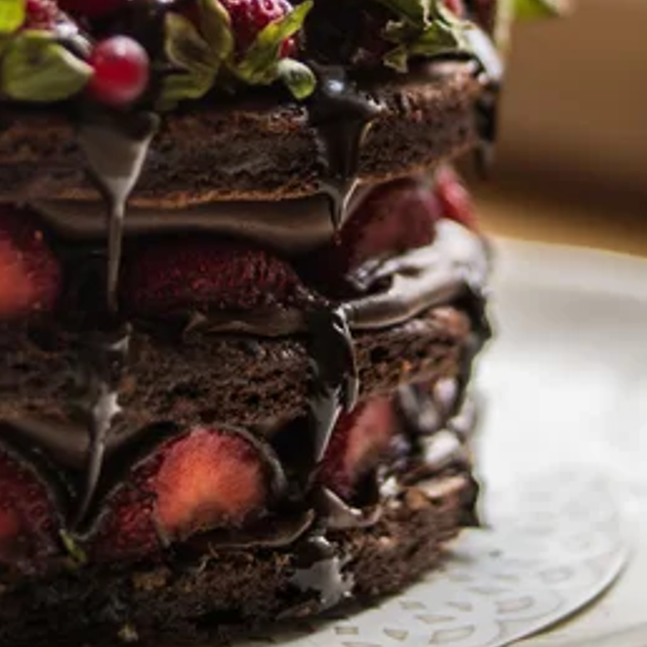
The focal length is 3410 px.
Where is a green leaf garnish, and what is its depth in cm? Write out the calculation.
Pixel: (41, 68)
Opposite edges: (1, 61), (89, 78)
Apparent size = √((89 − 1)² + (78 − 61)²) = 90 px
Actual size ≈ 1.1 cm
Distance = focal length × actual size / apparent size = 3410 × 1.1 / 90 = 41.7 cm
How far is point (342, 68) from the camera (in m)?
0.436
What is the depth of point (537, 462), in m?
0.515
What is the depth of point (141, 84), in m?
0.411
